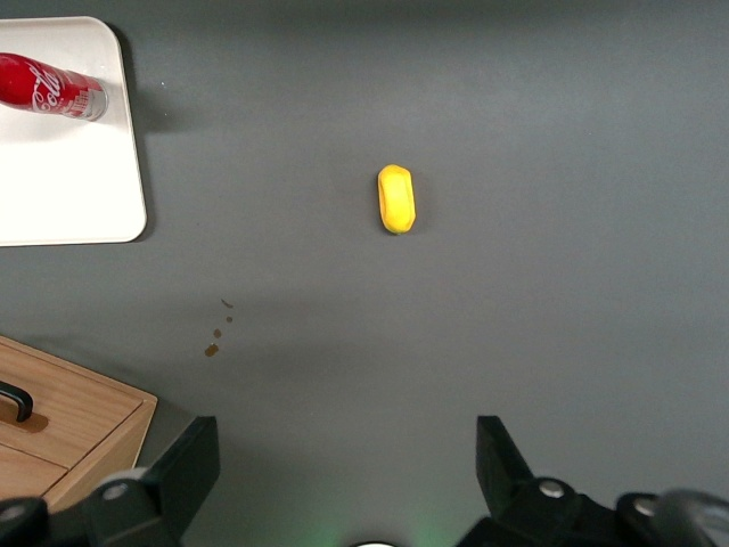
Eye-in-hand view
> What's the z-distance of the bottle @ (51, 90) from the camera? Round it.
Approximately 45 centimeters.
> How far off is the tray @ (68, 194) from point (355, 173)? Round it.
Estimated: 37 centimeters.
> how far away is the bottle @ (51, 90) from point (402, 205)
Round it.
Somewhere around 39 centimeters.
